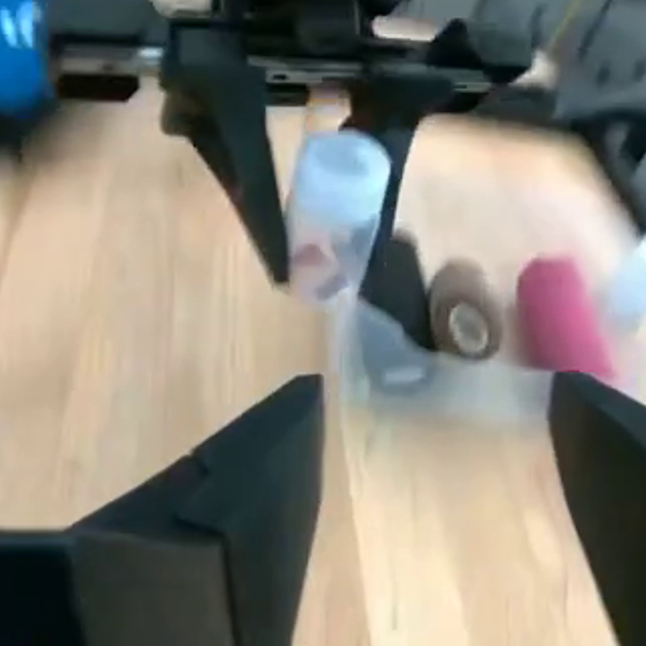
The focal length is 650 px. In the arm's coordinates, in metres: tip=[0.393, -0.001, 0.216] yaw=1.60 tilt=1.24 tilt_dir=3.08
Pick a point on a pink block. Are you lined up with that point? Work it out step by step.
Pink block: pixel (556, 316)
Going straight down, the gripper lands: below the picture
Error right in the picture ≈ 0.145 m
Error up in the picture ≈ 0.222 m
Picture right, in the arm's axes = (cos(yaw), sin(yaw)) = (cos(1.60), sin(1.60)) = (-0.029, 1.000)
Picture up, in the arm's axes = (-sin(yaw), cos(yaw)) = (-1.000, -0.029)
Move = error right × picture right + error up × picture up = 0.145 × (-0.029, 1.000) + 0.222 × (-1.000, -0.029) = (-0.226, 0.139) m
Goal = tip + move = (0.393, -0.001) + (-0.226, 0.139) = (0.167, 0.138) m
Length of the move = √((-0.226)² + 0.139²) = 0.265 m
Lined up (within 0.02 m)? 0.265 ≥ 0.02, so no
